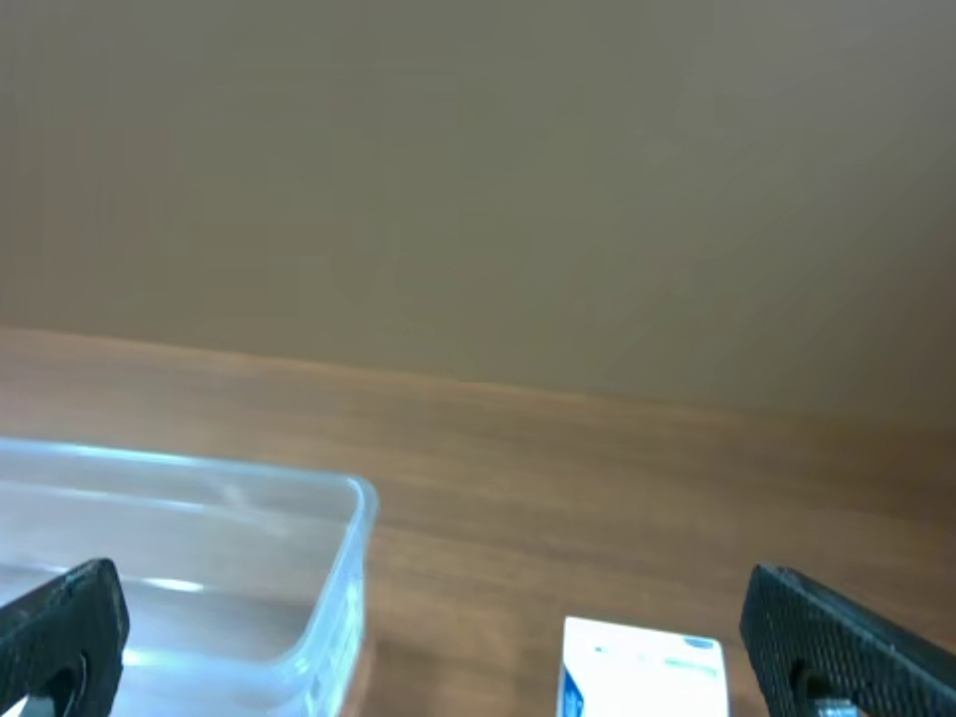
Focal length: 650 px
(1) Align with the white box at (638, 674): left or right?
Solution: right
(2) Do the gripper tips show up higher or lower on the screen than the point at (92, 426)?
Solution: lower
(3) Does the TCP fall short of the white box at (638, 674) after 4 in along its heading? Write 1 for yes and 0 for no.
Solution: 1
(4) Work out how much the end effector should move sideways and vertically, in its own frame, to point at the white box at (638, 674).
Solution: right 3.6 in, then down 8.0 in
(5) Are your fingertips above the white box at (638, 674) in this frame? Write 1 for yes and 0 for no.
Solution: 1
